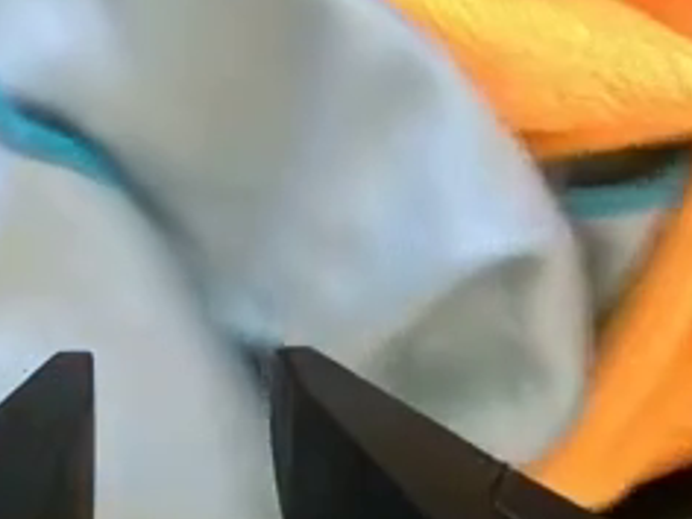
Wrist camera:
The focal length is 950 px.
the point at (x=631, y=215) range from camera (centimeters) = 18.2
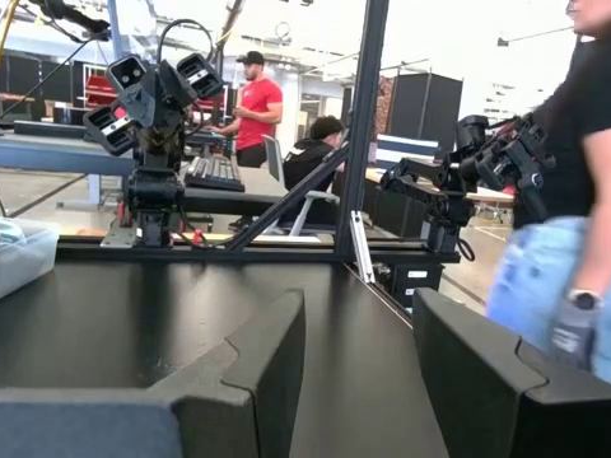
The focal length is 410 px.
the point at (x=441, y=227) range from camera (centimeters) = 90.9
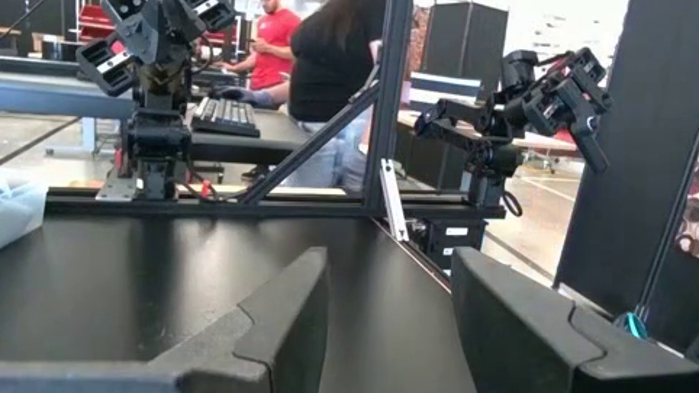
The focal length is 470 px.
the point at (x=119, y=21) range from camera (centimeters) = 53.4
